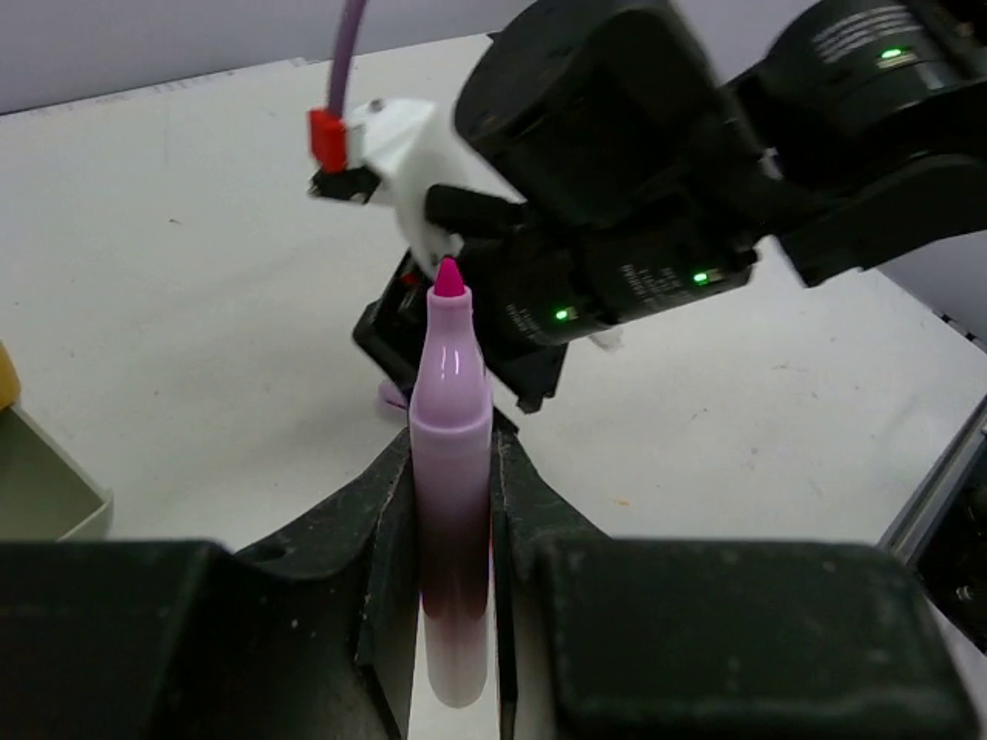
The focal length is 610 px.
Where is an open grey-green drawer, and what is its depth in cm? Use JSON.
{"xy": [43, 481], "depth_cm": 27.6}
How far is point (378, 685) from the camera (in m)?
0.081
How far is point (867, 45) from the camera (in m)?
0.181
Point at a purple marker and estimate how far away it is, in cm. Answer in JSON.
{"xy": [449, 463], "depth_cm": 10.5}
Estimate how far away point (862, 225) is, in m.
0.181
